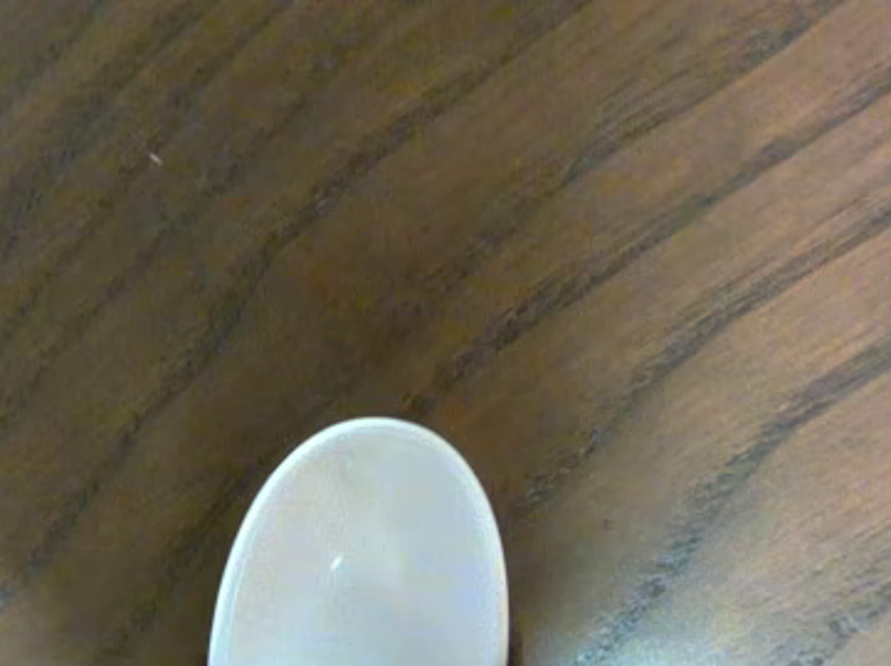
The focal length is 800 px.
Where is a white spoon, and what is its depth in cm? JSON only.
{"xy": [359, 652], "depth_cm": 9.2}
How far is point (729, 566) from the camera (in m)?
0.09
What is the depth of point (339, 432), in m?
0.09
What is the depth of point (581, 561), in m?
0.09
